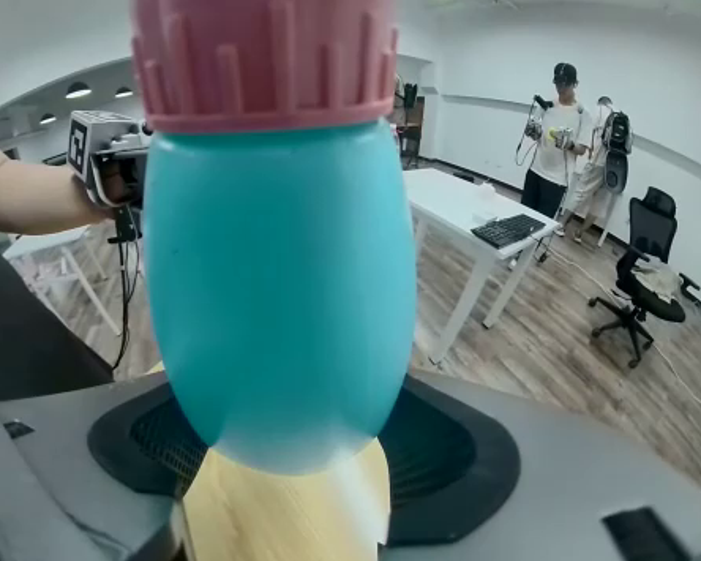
What's the distance from my viewpoint to the spot at pixel (472, 56), in m? No need to be exact. Leave out the unit.
Answer:
3.4
Taking the spot at pixel (363, 372) as the reference, how far behind it is the spot at pixel (504, 166) in depth, in m? No need to be exact. Leave out the unit.
Answer:
4.2
Is it more than 1 m from the camera to the spot at pixel (109, 272)?
Answer:
Yep.
how far is the spot at pixel (291, 391) from the spot at pixel (441, 60) in real life
Use m. No need to be exact. Leave out the unit.
Answer:
6.6
Give the depth of the spot at pixel (441, 60) relative to the camera. Use m. No need to be exact. Leave out the unit.
Answer:
4.0
Distance of the spot at pixel (441, 41) from the lens, in m? No need to be exact. Leave out the unit.
Answer:
3.7
